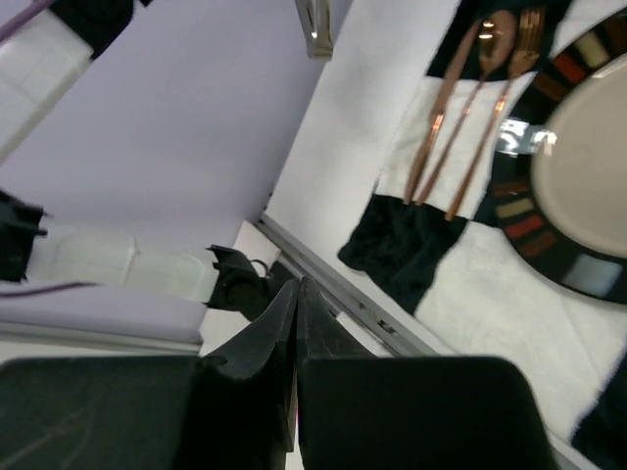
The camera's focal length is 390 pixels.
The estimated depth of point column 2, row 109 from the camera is 13 in.
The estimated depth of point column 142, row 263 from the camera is 17 in.
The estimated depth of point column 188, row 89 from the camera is 26 in.
